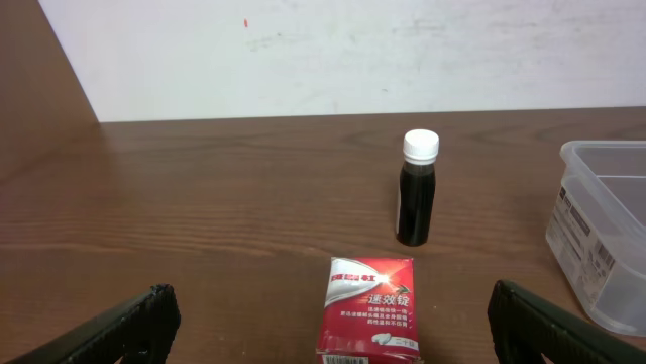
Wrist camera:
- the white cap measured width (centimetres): 2.8
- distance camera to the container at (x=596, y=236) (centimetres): 23.0
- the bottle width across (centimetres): 3.1
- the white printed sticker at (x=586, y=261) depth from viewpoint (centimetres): 24.3
